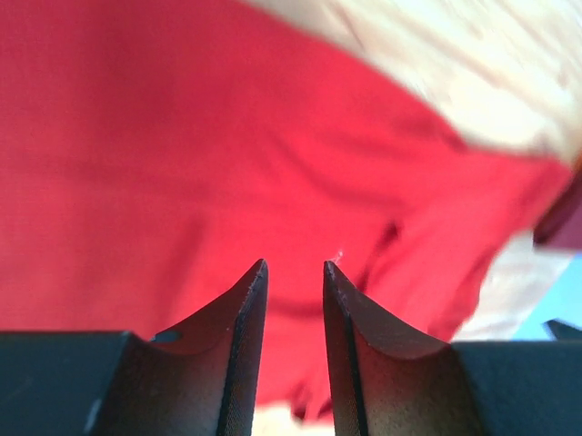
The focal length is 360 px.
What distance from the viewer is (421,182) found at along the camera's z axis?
1.028 ft

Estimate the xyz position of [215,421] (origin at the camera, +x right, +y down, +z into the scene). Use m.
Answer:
(-0.015, 0.036, 0.064)

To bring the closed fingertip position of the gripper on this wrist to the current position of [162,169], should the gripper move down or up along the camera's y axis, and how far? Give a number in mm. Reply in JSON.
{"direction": "up", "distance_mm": 49}

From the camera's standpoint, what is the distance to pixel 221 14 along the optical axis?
0.176m

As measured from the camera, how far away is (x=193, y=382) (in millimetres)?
48

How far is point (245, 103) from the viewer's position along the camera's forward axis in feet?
0.668

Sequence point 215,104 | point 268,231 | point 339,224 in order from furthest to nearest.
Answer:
point 339,224, point 268,231, point 215,104

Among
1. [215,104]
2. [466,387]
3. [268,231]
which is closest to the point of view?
[466,387]

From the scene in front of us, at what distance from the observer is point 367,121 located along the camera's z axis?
0.831ft

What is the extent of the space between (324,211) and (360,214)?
38 millimetres

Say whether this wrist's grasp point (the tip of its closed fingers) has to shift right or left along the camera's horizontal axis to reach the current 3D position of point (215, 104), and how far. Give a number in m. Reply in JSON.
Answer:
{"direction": "left", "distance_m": 0.044}

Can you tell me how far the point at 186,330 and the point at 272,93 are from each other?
165mm

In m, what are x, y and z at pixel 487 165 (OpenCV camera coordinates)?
(0.190, -0.055, 0.351)

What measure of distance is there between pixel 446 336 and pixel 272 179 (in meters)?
0.388

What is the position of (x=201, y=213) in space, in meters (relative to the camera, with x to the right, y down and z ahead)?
(-0.061, -0.005, 0.226)

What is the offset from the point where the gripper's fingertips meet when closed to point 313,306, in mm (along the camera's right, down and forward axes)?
(16, 61, 188)

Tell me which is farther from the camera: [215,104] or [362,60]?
[362,60]

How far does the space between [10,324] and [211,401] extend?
8.59 inches

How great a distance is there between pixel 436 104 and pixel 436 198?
0.306ft

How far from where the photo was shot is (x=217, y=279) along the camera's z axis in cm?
26.3

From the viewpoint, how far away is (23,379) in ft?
0.099

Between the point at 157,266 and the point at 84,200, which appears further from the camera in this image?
the point at 157,266

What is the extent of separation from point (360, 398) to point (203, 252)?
0.644 ft

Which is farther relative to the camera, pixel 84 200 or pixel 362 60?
pixel 362 60

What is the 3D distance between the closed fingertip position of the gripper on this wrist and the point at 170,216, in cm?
10.6

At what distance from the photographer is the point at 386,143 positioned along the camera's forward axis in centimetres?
27.1

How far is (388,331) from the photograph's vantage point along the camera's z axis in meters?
0.079
